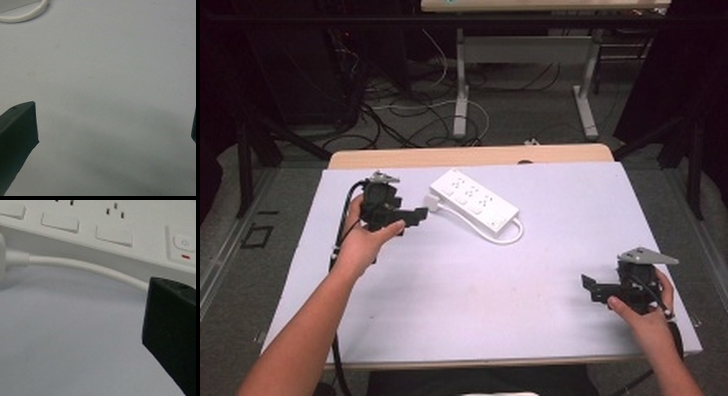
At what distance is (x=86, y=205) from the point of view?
0.262 m

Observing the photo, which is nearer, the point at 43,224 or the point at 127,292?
the point at 43,224

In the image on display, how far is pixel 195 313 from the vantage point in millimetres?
93

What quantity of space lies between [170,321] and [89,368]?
12.5 cm

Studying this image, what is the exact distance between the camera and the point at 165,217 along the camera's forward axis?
28.3cm

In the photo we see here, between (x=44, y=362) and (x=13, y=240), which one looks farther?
(x=13, y=240)

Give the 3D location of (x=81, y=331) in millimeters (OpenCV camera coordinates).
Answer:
(-13, 25, 229)

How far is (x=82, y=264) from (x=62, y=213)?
51 mm

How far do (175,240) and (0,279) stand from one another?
5.75 inches

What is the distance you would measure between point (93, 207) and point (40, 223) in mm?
52

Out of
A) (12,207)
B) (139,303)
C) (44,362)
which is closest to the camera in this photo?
(44,362)

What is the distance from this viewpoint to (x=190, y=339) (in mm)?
95

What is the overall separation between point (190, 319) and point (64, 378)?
13.3cm

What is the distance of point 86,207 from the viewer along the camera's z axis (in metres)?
0.260

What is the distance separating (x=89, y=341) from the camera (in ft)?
0.746

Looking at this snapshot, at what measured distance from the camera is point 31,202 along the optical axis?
0.245 metres

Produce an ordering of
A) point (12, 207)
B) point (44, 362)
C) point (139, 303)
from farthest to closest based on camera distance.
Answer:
point (139, 303)
point (12, 207)
point (44, 362)

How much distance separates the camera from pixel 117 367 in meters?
0.225

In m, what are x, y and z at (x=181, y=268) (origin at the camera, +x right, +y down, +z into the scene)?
(0.063, -0.023, 0.259)

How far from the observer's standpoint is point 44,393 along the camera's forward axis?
0.198m

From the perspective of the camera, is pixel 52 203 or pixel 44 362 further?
pixel 52 203

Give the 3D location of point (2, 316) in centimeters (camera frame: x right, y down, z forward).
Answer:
(-6.9, 1.3, 21.4)
